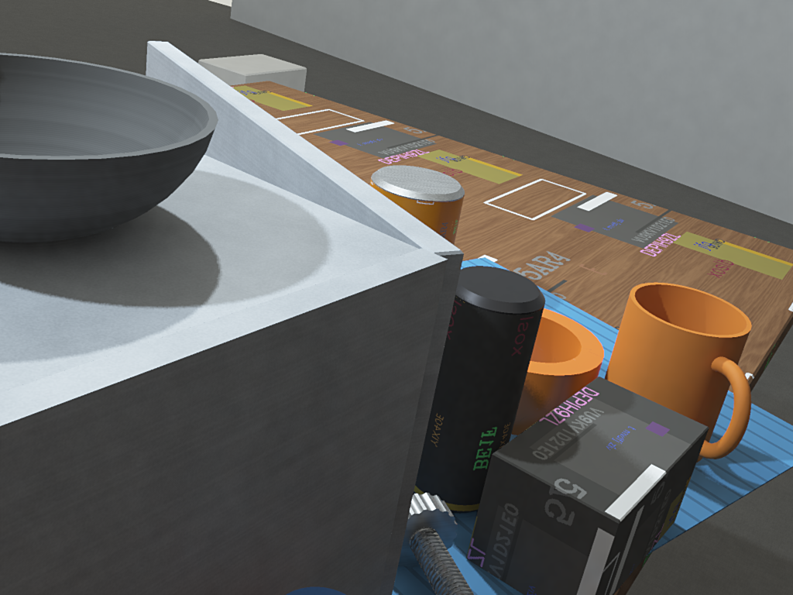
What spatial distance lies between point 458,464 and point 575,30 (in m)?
3.862

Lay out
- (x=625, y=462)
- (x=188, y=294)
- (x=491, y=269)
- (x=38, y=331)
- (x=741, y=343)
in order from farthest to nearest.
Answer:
(x=741, y=343)
(x=491, y=269)
(x=625, y=462)
(x=188, y=294)
(x=38, y=331)

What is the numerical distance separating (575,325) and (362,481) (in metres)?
0.349

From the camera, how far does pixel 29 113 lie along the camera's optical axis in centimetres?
33.7

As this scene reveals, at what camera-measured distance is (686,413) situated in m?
0.576

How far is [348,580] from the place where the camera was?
36.3 centimetres

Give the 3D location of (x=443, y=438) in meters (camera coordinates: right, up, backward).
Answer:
(0.025, -0.076, -0.491)

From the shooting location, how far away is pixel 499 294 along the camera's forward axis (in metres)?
0.464

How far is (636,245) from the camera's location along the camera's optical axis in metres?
0.992

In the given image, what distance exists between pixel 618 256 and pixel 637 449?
1.648 ft

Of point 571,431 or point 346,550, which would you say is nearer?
point 346,550

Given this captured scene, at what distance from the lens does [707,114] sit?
12.163 feet

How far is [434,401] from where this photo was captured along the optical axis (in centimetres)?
49.1

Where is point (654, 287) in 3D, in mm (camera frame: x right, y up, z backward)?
(177, 7, -618)

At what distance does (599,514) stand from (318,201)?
0.637ft

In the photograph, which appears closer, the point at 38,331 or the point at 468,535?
the point at 38,331

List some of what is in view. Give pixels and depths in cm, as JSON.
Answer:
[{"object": "can", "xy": [478, 383], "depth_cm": 47.2}, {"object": "bolt", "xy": [432, 545], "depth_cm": 44.5}]

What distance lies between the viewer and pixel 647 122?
3897 millimetres
